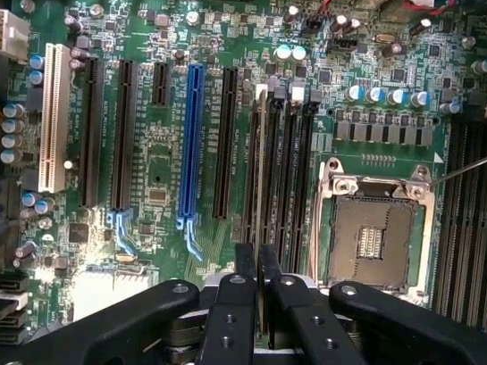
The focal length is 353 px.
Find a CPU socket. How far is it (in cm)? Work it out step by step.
Position in the image: (374, 241)
Endpoints: (331, 224), (431, 232)
Span in the image = sqrt((431 - 331)^2 + (232 - 224)^2) = 100 px
Real span ≈ 6.4 cm
Depth = focal length * real span / span in the image = 353 * 6.4 / 100 = 22.6 cm
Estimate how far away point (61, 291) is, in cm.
21.7
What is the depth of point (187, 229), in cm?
20.1
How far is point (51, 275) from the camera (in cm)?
21.7
